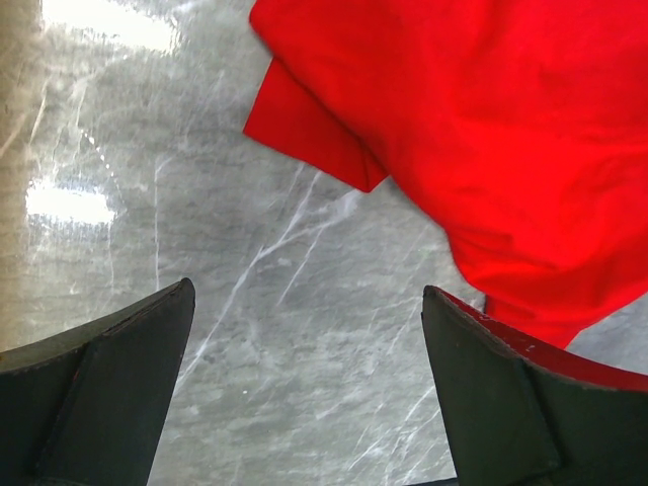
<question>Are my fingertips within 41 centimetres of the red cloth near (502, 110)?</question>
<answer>Yes</answer>
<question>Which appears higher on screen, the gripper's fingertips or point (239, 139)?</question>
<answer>Point (239, 139)</answer>
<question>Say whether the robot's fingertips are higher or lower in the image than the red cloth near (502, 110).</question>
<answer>Lower</answer>
